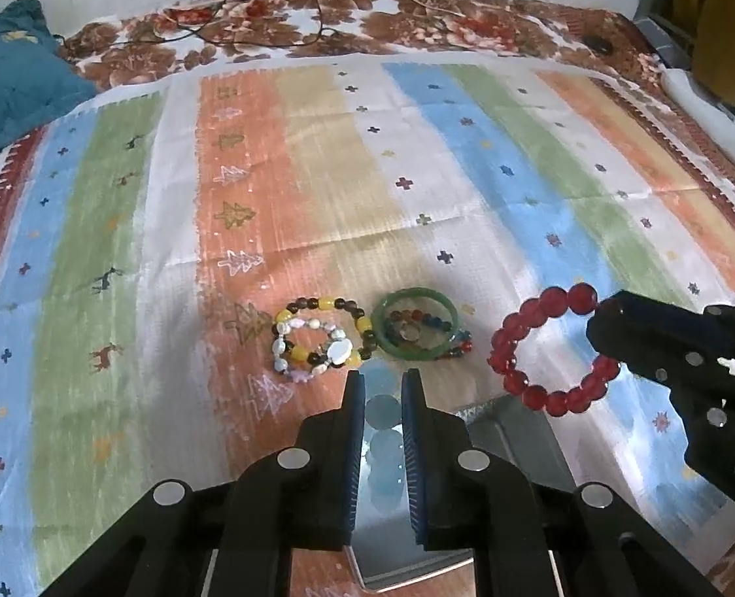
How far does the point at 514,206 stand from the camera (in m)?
0.431

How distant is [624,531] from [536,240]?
0.392 meters

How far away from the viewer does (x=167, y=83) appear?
0.544 meters

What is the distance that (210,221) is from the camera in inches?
15.07

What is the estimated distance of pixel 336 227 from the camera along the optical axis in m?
0.394

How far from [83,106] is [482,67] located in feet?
2.441

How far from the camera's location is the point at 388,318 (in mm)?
340

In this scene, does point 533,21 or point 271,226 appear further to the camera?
point 533,21

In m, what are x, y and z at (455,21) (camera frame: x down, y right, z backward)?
(-0.632, 0.197, -0.746)

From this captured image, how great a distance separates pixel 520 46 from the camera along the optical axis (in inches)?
29.55

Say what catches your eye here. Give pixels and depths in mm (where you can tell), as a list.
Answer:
- green bangle (418,323)
- metal box (512,431): 261 mm
- red bracelet (552,359)
- striped bed cloth (310,169): 440 mm

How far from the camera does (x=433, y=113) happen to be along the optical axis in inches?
21.02

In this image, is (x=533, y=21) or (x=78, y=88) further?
(x=533, y=21)

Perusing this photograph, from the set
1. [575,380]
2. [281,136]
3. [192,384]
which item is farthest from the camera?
[281,136]

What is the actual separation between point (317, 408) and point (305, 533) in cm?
22.6

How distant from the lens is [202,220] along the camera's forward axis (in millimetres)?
384

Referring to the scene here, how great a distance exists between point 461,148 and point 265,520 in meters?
0.505

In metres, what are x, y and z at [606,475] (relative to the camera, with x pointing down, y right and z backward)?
(0.141, 0.187, -0.254)
